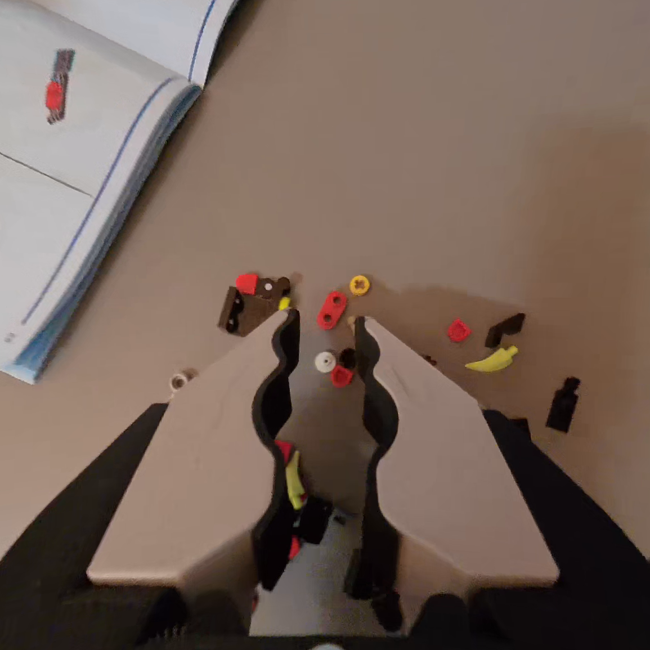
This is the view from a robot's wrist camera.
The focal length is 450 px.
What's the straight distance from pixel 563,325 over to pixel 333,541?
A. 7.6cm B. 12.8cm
B
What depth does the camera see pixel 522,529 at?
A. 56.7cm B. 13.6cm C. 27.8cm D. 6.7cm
D
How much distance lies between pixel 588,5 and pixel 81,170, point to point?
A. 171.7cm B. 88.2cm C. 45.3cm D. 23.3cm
D
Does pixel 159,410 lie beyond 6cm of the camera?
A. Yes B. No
A
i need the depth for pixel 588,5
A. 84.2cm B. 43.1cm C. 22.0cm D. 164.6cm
C
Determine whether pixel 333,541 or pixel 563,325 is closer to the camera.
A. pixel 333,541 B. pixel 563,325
A
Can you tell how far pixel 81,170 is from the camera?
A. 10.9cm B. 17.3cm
B
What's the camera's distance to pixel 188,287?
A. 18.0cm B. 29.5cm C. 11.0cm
A
